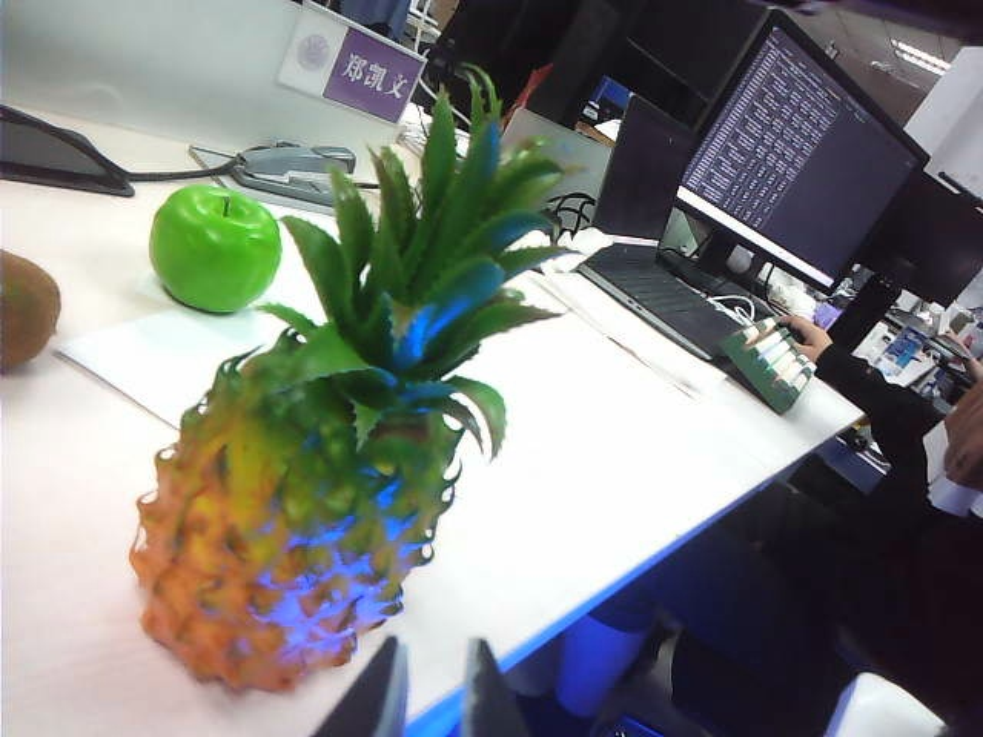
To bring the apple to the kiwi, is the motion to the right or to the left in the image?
left
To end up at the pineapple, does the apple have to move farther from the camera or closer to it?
closer
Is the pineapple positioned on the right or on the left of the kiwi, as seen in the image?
right
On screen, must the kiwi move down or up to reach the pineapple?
down
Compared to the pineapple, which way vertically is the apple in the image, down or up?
up
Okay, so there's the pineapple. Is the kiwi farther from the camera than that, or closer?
farther
